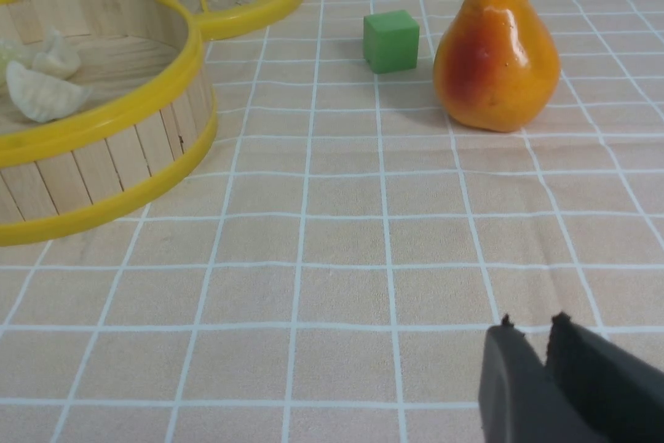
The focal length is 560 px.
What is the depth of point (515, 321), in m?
0.267
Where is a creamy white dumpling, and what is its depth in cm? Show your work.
Position in the image: (48, 99)
Endpoints: (34, 120), (50, 76)
Size in the image = √((50 − 34)² + (120 − 76)²) = 47 px
True size ≈ 3.1 cm
Depth = focal length × true size ÷ size in the image = 560 × 3.1 ÷ 47 = 36.9 cm
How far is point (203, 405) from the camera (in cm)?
24.3
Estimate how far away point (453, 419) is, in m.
0.232
